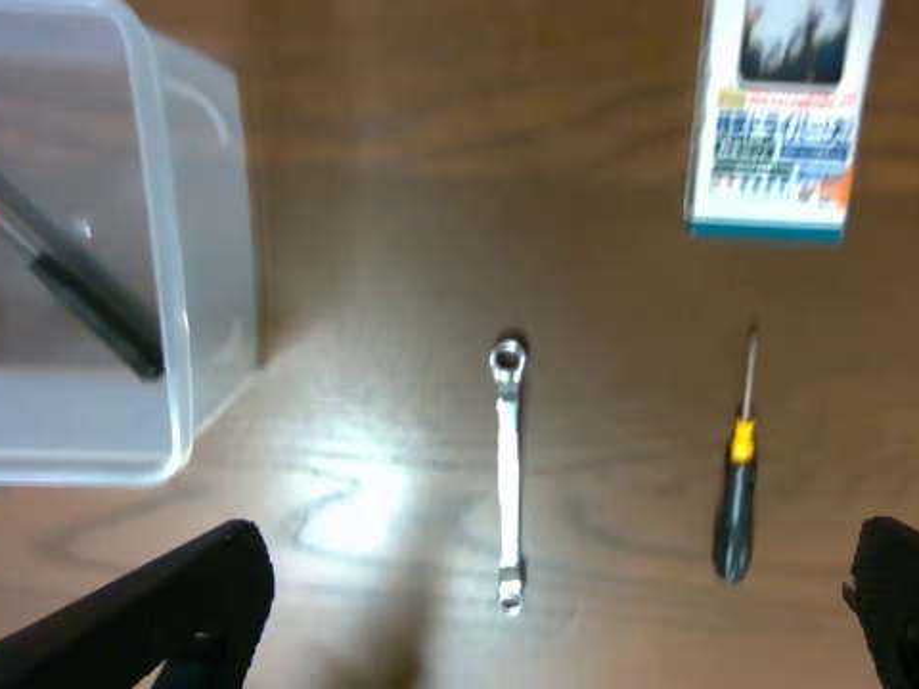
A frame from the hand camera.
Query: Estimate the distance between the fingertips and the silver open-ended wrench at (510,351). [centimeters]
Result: Around 24.7 centimeters.
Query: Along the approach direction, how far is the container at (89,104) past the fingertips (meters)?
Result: Around 0.251 meters.
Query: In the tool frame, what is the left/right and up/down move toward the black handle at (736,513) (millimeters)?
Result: 104 millimeters to the right, then 163 millimeters down.
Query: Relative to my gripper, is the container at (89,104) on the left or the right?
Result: Left.
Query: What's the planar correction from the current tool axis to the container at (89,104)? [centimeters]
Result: 22.9 centimeters to the left, then 5.2 centimeters up.
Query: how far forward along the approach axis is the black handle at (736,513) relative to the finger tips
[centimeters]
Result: Around 20.8 centimeters.
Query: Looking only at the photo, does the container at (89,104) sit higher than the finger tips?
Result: Yes.
